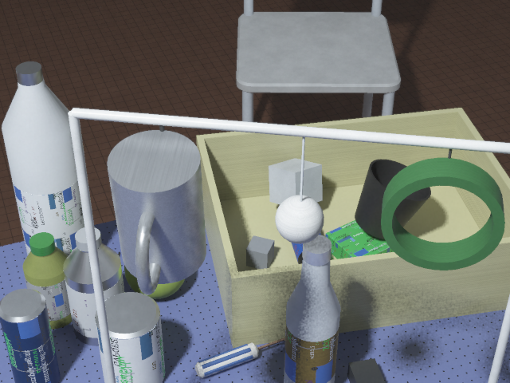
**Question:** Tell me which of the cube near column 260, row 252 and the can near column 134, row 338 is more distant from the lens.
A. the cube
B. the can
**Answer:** A

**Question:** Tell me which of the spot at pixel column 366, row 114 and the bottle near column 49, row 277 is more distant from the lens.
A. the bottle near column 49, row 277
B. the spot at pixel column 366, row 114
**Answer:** B

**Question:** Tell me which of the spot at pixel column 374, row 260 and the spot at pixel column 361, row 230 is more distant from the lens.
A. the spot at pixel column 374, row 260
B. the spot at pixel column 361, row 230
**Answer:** B

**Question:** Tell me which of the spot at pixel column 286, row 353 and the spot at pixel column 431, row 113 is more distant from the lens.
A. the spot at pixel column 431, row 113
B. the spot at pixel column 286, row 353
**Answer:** A

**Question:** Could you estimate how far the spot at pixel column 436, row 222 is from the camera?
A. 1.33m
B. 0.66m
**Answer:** A

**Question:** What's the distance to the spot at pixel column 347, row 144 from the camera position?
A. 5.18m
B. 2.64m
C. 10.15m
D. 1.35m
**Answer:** D

